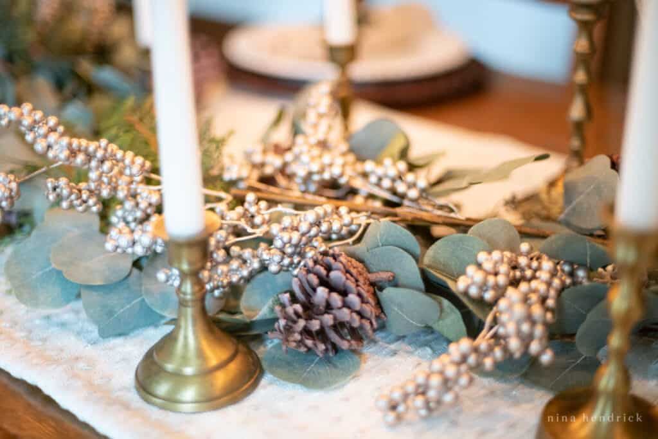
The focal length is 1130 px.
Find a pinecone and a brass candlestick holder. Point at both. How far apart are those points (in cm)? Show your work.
Pinecone: pixel (329, 306), depth ~ 65.1 cm
Brass candlestick holder: pixel (195, 349), depth ~ 63.4 cm
Offset across the image ~ 7.8 cm
Depth offset = 65.1 - 63.4 = 1.7 cm
Distance = sqrt(offset across the image**2 + depth offset**2) = sqrt(7.8**2 + 1.7**2) = 8.0 cm
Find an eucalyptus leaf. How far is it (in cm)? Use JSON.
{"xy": [482, 176], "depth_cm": 72.8}
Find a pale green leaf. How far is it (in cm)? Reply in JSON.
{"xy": [310, 366], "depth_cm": 65.8}
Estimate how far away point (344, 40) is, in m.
0.846
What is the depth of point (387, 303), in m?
0.668
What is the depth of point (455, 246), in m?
0.668
